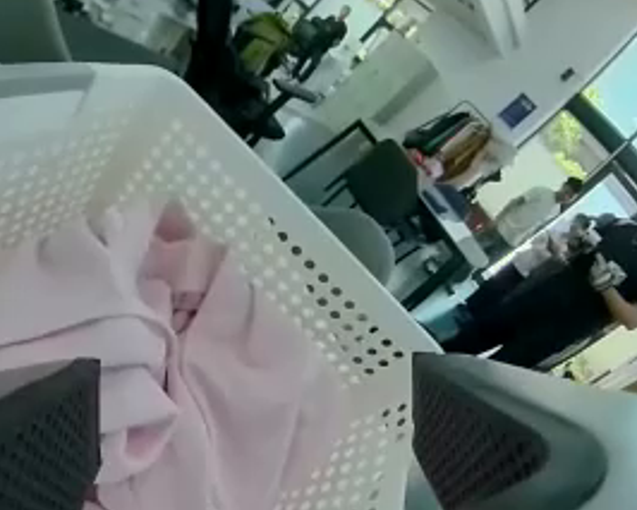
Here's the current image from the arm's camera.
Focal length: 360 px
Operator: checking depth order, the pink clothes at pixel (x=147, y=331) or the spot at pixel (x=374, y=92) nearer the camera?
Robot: The pink clothes at pixel (x=147, y=331) is the nearer one.
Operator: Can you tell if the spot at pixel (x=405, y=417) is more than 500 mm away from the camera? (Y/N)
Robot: N.
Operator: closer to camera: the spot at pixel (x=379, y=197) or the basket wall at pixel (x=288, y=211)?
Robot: That's the basket wall at pixel (x=288, y=211).
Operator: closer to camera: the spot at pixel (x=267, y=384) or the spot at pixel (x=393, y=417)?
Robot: I'd say the spot at pixel (x=267, y=384).
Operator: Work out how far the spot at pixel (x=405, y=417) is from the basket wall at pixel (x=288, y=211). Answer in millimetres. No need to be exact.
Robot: I'd say 198 mm.
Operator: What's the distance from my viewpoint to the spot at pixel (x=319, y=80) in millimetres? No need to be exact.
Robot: About 5710 mm.
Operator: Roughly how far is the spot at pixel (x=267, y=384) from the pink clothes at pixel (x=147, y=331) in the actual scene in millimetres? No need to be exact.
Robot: About 94 mm, straight-line.
